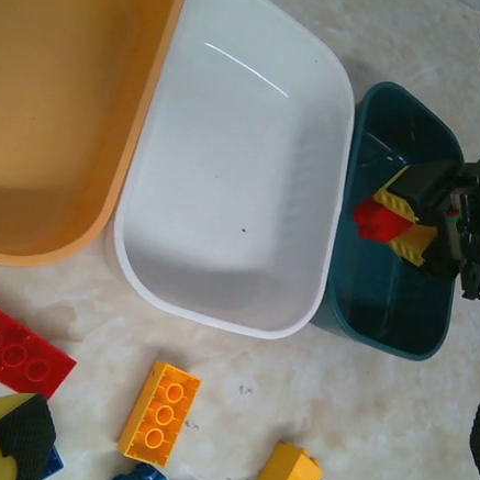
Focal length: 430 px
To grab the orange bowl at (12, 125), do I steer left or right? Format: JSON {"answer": "left"}
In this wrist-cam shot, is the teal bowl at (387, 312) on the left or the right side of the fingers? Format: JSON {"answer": "right"}
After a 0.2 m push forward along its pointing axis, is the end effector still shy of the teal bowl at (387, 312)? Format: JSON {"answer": true}
